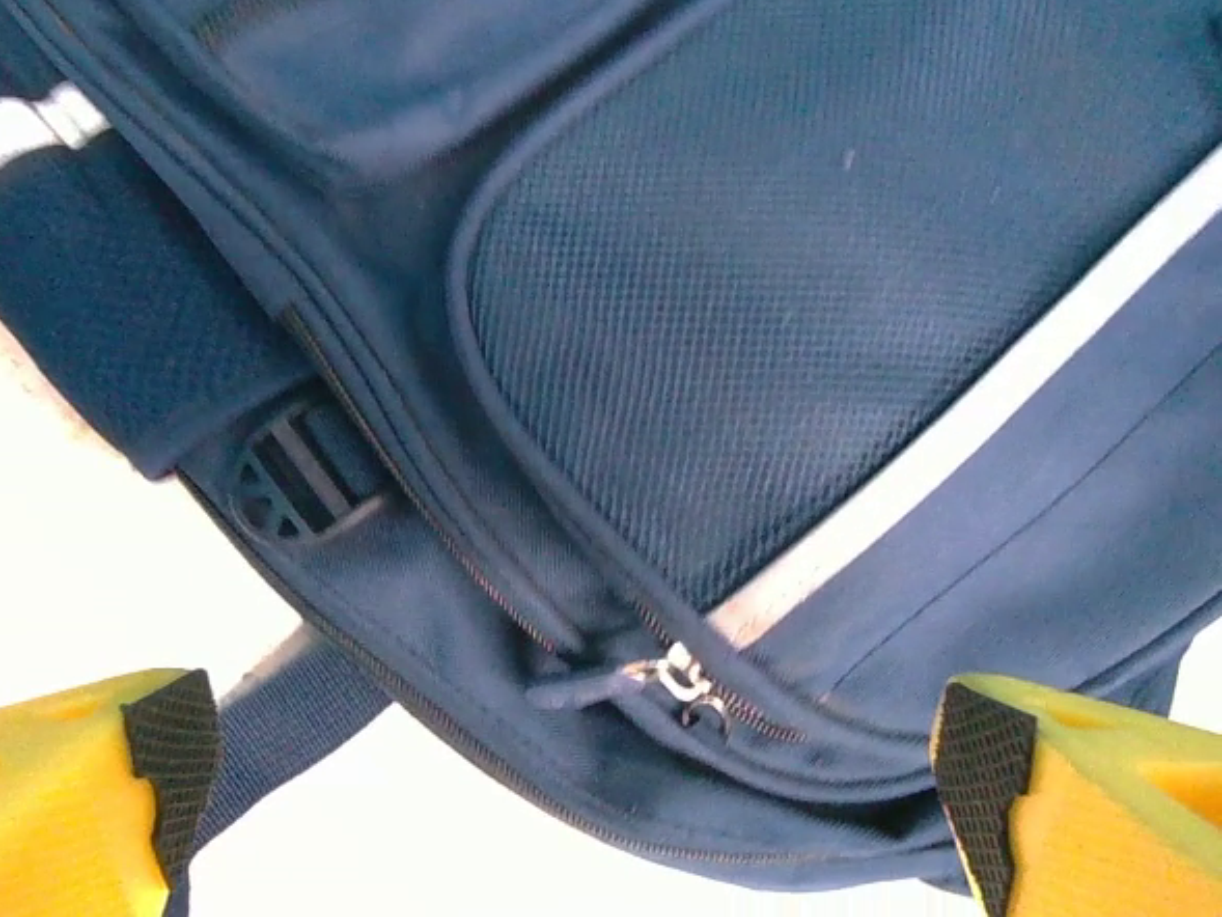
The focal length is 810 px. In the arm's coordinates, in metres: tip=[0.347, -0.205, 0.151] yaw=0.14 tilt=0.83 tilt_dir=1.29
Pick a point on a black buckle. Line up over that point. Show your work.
Black buckle: pixel (299, 488)
Spot straight below the gripper: (389, 675)
Offset right in the picture ≈ -0.023 m
Offset up in the picture ≈ 0.040 m
Picture right, in the arm's axes = (cos(yaw), sin(yaw)) = (cos(0.14), sin(0.14)) = (0.990, 0.140)
Picture up, in the arm's axes = (-sin(yaw), cos(yaw)) = (-0.140, 0.990)
Move = offset right × picture right + offset up × picture up = -0.023 × (0.990, 0.140) + 0.040 × (-0.140, 0.990) = (-0.028, 0.036) m
Goal = tip + move = (0.347, -0.205) + (-0.028, 0.036) = (0.319, -0.169) m
Length of the move = √((-0.028)² + 0.036²) = 0.046 m
Lined up before the move (within 0.02 m)? 0.046 ≥ 0.02, so no
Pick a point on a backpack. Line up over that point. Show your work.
Backpack: pixel (1057, 546)
Spot straight below the gripper: (389, 675)
Offset right in the picture ≈ 0.128 m
Offset up in the picture ≈ 0.027 m
Picture right, in the arm's axes = (cos(yaw), sin(yaw)) = (cos(0.14), sin(0.14)) = (0.990, 0.140)
Picture up, in the arm's axes = (-sin(yaw), cos(yaw)) = (-0.140, 0.990)
Move = offset right × picture right + offset up × picture up = 0.128 × (0.990, 0.140) + 0.027 × (-0.140, 0.990) = (0.123, 0.045) m
Goal = tip + move = (0.347, -0.205) + (0.123, 0.045) = (0.470, -0.160) m
Length of the move = √(0.123² + 0.045²) = 0.131 m
Lined up before the move (within 0.02 m)? 0.131 ≥ 0.02, so no
